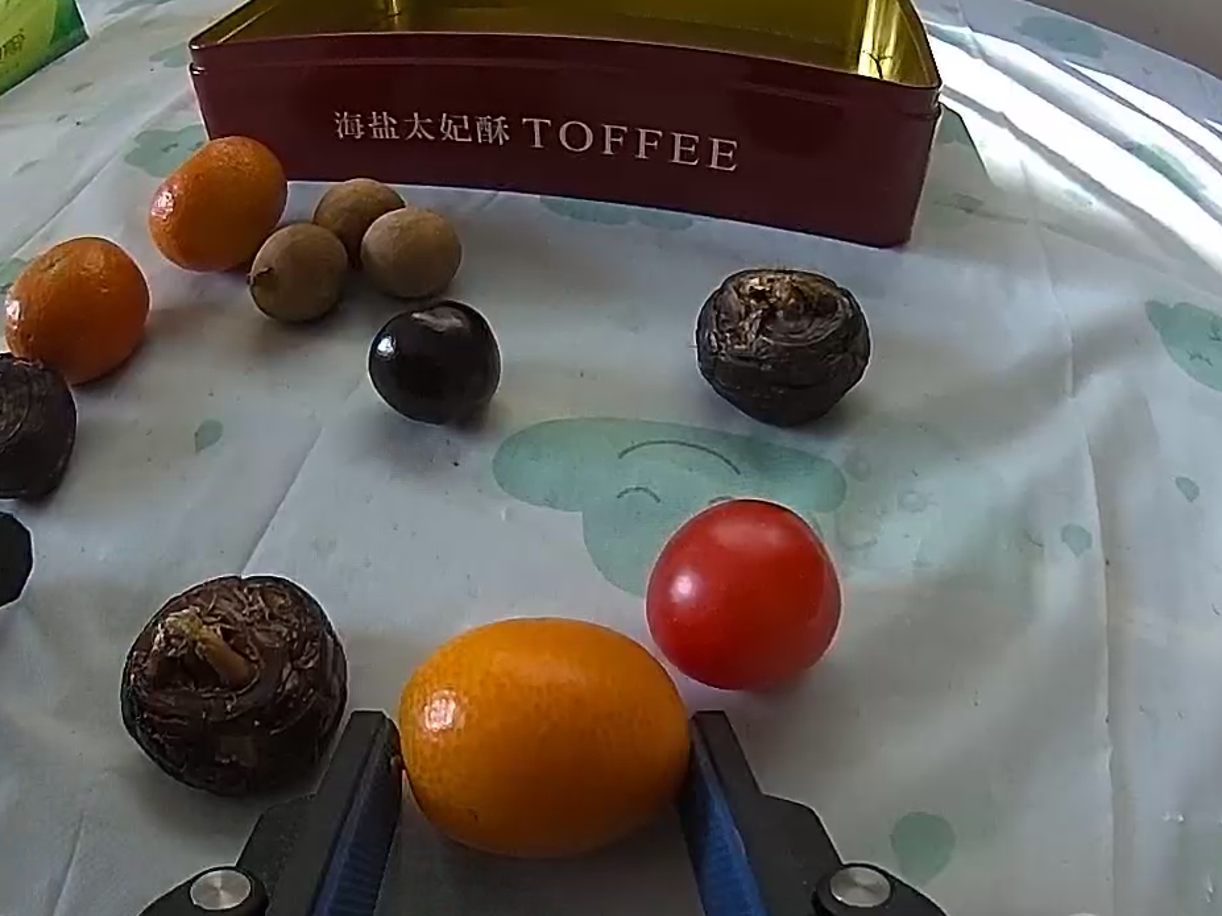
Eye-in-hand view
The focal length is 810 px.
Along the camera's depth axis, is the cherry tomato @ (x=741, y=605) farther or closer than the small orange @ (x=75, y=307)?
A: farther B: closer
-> B
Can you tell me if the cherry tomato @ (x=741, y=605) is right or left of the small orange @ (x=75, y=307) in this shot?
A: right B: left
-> A
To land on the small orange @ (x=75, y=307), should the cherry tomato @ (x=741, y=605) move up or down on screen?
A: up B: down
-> A
